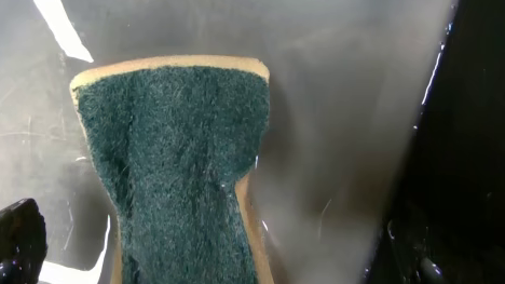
- L/R of the sponge w.r.t. gripper: left
- Up or down in image to aim the gripper at the sponge: up
- the sponge along-axis offset from the gripper tips: 0.6 cm
